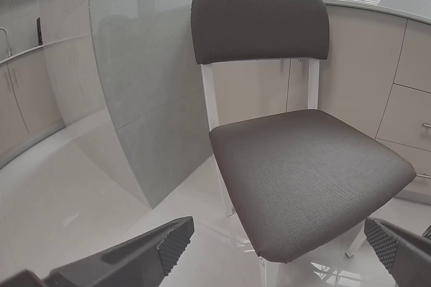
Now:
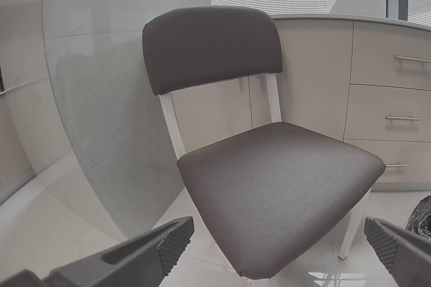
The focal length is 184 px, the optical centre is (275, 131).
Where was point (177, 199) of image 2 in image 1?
[200, 167]
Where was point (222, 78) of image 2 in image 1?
[266, 56]
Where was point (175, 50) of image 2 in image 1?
[224, 22]
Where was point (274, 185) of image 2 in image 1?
[304, 172]
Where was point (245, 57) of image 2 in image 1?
[292, 39]
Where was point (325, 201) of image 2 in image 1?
[352, 198]
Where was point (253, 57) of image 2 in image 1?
[300, 39]
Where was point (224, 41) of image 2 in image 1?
[273, 20]
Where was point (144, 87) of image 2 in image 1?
[186, 55]
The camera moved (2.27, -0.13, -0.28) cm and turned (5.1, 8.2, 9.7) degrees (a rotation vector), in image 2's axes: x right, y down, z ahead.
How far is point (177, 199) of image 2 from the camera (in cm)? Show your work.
In image 1: (200, 167)
Lens distortion: too large to triangulate
Depth by eye ≈ 86.8 cm
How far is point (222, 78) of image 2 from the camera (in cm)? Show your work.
In image 1: (266, 56)
Lens distortion: small
Without the rotation = (266, 56) rotated by (-5.1, -8.2, -9.7) degrees = (229, 78)
Parallax in x = 229 − 222 = 7 px, too small to triangulate
Depth by eye ≈ 46.8 cm
